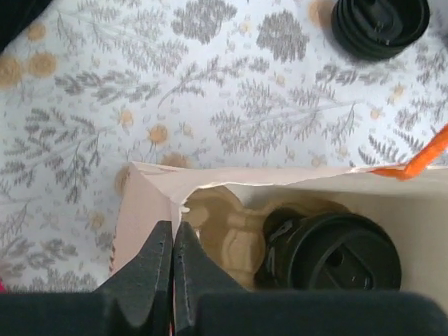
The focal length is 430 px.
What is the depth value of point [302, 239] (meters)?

Roughly 0.297 m

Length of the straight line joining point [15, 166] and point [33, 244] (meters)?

Roughly 0.079 m

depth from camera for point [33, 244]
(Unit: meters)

Roughly 0.390 m

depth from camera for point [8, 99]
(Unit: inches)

Roughly 16.5 in

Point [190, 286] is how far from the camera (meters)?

Roughly 0.087 m

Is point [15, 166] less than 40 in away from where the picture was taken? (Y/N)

Y

